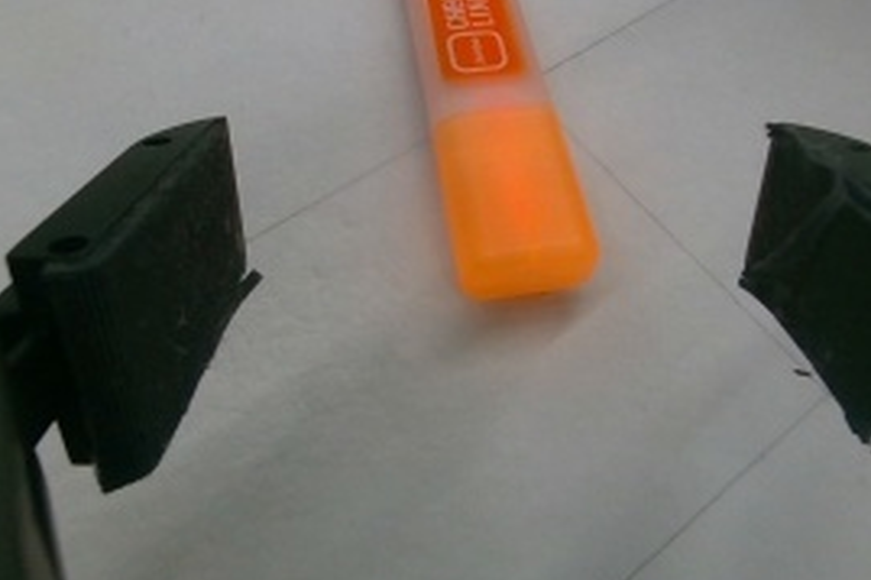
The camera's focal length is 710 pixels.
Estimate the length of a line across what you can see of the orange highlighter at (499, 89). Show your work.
Physical size ≈ 2.4 cm
Edge pixels: (428, 104), (542, 80)
Size in pixels = sqrt((542 - 428)^2 + (104 - 80)^2) = 116 px
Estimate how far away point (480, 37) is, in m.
0.152
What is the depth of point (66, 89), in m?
0.163
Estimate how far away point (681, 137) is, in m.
0.161
